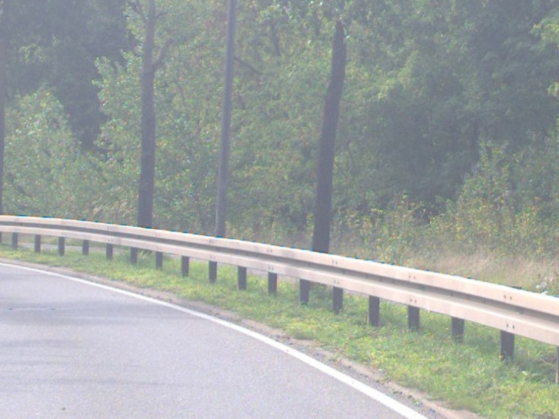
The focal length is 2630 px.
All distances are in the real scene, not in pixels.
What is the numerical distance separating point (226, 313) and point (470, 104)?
3068cm

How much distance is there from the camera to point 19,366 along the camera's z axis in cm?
2279

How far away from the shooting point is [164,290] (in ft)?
118

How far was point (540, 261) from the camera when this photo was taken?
134ft

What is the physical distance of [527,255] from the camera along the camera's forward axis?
4090cm

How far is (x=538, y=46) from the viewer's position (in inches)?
2384

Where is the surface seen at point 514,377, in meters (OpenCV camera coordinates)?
(1.68, 1.20, 18.78)

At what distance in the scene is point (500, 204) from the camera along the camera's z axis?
2121 inches

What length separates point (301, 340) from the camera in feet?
83.3

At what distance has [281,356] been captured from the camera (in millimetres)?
23679

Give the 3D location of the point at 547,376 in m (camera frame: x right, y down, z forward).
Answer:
(2.01, 1.24, 19.67)

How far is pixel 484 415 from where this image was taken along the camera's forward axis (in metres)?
16.9

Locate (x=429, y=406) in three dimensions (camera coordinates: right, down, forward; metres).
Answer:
(1.03, 1.35, 18.18)
